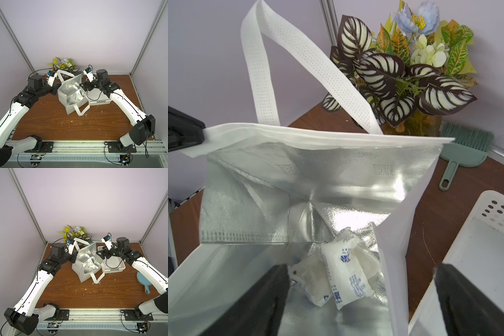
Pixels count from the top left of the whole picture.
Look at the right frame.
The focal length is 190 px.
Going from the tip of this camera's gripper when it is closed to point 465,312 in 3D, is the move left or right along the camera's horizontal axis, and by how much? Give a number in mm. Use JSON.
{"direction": "right", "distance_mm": 38}

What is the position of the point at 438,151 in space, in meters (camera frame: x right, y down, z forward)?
(0.083, -0.012, 0.143)

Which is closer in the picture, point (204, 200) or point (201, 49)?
point (204, 200)

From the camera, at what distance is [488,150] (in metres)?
0.418

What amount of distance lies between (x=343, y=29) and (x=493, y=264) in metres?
0.461

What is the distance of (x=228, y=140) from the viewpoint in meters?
0.176

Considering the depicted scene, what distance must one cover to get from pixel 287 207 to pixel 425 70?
0.304 metres

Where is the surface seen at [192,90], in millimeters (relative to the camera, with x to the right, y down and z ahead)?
(-381, -195, 547)

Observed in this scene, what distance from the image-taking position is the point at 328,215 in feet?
1.334

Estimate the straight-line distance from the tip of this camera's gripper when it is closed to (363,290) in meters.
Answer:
0.244

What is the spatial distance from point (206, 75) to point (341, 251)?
56.2 cm

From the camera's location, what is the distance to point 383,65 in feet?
0.817

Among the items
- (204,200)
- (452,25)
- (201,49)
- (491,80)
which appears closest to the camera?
(204,200)

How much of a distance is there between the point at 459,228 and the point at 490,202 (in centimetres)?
9.0

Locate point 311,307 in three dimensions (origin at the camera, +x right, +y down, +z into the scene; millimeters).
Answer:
(-43, 236, 343)

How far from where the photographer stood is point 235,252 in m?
0.240

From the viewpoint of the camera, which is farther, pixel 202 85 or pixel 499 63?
pixel 202 85

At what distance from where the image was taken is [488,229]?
33.6 cm

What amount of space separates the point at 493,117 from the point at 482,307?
18.64 inches

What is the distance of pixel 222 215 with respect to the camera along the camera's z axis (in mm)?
216

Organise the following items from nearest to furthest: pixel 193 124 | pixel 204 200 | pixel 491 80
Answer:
1. pixel 193 124
2. pixel 204 200
3. pixel 491 80

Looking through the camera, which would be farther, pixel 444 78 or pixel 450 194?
pixel 450 194

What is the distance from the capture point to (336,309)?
1.090 feet

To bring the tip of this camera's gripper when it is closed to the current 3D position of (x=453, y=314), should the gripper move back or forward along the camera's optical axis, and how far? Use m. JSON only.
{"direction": "back", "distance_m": 0.020}

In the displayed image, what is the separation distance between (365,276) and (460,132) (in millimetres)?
401

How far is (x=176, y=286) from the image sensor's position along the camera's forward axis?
18.4cm

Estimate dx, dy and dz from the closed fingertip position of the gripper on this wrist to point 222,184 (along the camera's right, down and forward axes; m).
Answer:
(-0.131, -0.035, 0.120)
